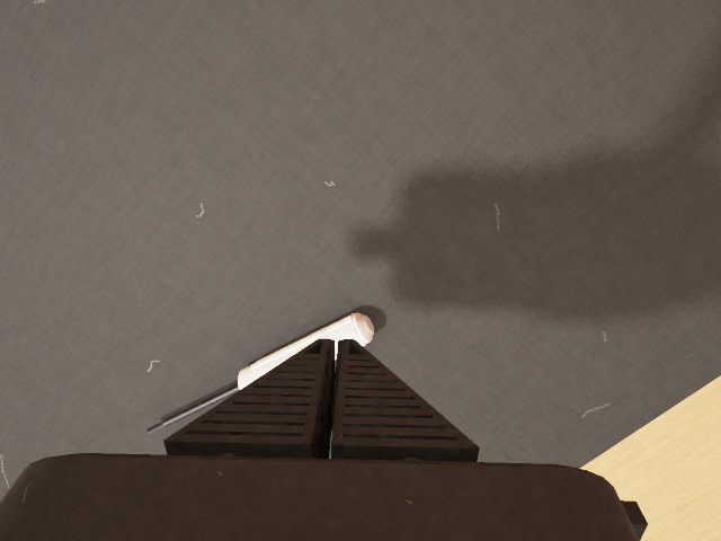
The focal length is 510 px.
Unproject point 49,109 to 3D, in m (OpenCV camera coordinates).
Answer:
(-0.113, -0.058, 0.183)

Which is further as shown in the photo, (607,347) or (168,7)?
(607,347)

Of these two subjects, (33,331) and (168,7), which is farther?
(33,331)

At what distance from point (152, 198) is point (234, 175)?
3.5 centimetres

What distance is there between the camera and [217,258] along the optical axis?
0.208 meters

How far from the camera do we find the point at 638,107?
0.588 ft

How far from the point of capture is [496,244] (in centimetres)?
20.3

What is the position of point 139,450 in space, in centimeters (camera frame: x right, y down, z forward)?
(-11.2, 9.1, 25.7)

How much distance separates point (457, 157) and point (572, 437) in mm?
154

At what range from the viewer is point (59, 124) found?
18.5 cm

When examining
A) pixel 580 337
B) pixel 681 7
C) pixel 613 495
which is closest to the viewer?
pixel 613 495

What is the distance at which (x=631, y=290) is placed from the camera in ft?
0.694

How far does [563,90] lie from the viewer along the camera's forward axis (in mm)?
177

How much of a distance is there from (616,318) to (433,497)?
0.170m

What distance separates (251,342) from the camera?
0.227 metres

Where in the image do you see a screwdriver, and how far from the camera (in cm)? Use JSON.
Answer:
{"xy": [336, 330], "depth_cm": 21.0}

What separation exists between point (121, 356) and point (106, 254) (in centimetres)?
5.2

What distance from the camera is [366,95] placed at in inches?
7.04
